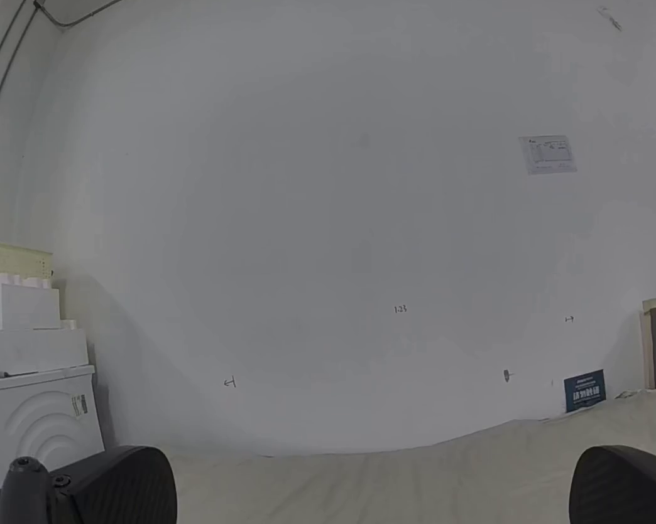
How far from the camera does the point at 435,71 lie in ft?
4.20

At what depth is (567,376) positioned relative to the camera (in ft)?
3.34

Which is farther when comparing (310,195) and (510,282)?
(310,195)

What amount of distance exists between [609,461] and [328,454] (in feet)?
3.80

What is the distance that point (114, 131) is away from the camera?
151.9cm

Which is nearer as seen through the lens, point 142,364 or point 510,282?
point 510,282

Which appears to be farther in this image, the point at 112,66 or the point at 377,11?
the point at 112,66

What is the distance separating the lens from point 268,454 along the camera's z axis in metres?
1.15

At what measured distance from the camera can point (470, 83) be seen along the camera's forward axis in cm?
124.7

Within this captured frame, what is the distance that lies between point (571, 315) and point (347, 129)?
1077 mm

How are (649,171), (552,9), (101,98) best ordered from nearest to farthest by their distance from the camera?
(649,171), (552,9), (101,98)

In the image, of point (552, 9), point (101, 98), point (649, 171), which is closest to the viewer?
point (649, 171)

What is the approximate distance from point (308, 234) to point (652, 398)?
51.94 inches

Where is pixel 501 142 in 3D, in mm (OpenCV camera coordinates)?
(645, -464, 1191)

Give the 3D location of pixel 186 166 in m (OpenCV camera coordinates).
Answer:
(-0.595, -0.397, 1.395)

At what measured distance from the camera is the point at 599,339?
101.5cm

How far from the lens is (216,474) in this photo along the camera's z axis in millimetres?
930

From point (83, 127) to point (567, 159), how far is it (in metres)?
2.33

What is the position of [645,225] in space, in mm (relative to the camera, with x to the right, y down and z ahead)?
(1261, -162, 1036)

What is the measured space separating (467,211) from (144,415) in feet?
4.90

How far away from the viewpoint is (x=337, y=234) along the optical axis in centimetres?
123.9

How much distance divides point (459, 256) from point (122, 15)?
244.9 centimetres

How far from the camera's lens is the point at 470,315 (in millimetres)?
1118
